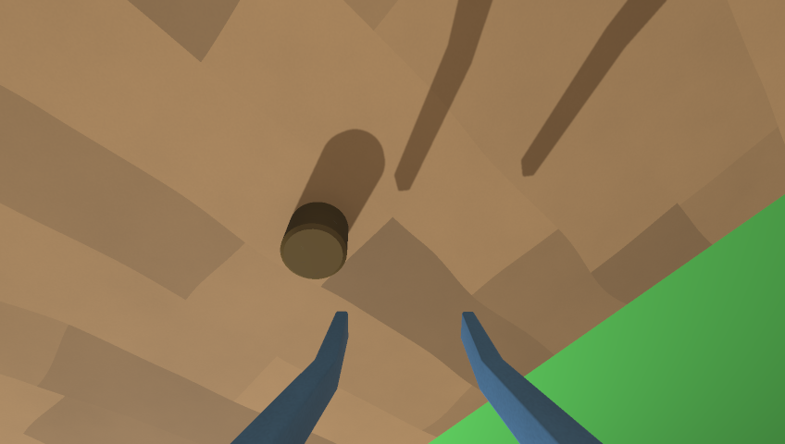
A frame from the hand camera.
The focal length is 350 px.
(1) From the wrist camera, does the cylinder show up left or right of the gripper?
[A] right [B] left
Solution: B
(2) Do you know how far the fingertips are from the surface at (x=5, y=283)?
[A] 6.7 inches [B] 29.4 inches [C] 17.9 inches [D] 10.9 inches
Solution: A
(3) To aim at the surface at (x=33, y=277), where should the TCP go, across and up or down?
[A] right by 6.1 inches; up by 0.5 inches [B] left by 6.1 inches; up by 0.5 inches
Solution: B
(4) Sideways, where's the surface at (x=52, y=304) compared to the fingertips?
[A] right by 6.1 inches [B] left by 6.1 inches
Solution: B
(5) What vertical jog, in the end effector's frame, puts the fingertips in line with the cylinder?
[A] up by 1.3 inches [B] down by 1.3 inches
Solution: A
